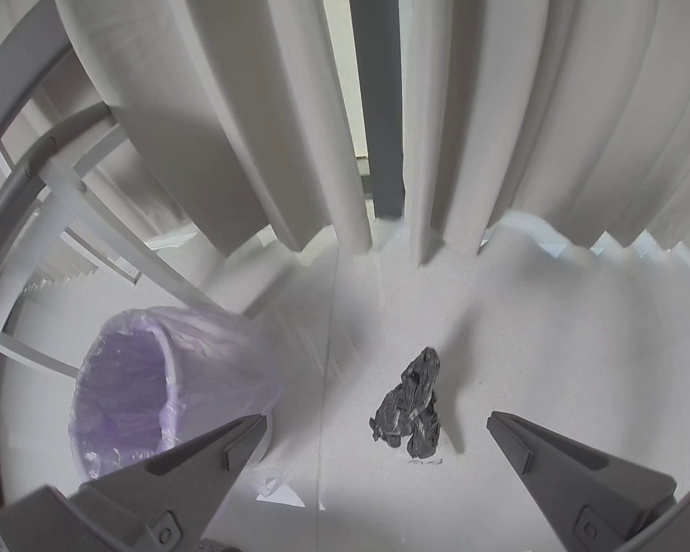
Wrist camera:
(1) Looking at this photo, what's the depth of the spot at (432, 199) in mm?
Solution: Its depth is about 322 mm.
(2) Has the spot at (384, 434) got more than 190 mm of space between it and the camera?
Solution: yes
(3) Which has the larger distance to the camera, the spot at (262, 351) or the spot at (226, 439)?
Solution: The spot at (262, 351) is further away.
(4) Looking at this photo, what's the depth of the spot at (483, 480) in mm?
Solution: Its depth is about 253 mm.
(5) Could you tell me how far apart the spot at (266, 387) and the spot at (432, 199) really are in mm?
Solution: Best guess: 327 mm.
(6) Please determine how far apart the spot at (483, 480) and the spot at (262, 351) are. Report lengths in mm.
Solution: Around 388 mm, point to point.
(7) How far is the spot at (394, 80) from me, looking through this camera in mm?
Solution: The depth is 314 mm.
